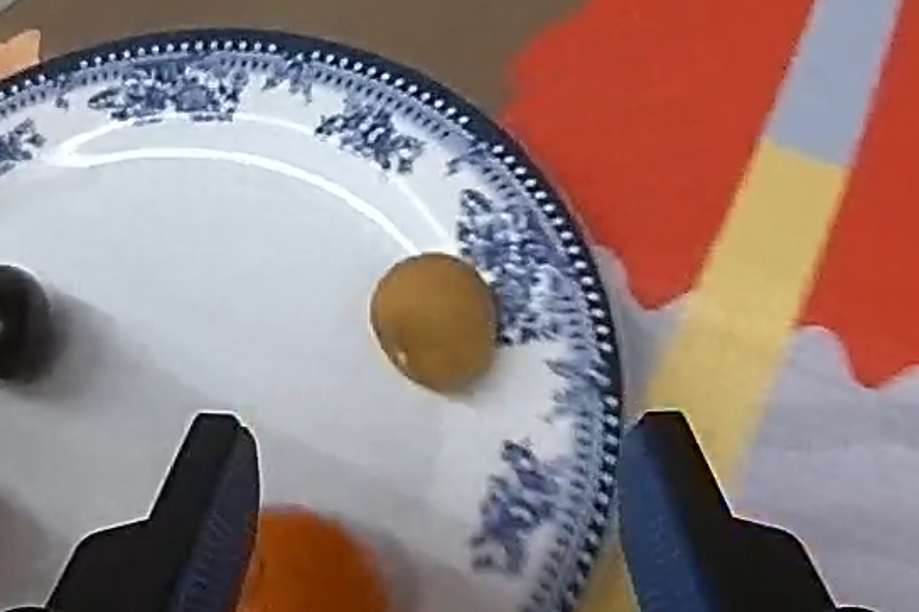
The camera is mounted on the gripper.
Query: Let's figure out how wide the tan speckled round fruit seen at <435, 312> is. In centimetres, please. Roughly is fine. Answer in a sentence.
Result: The breadth of the tan speckled round fruit seen at <435, 312> is about 3 centimetres.
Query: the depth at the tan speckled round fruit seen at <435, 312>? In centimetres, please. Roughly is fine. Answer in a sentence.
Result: Measured from the camera, the tan speckled round fruit seen at <435, 312> is 21 centimetres away.
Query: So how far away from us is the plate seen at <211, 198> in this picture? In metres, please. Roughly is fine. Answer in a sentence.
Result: From the lens, the plate seen at <211, 198> is about 0.26 metres away.
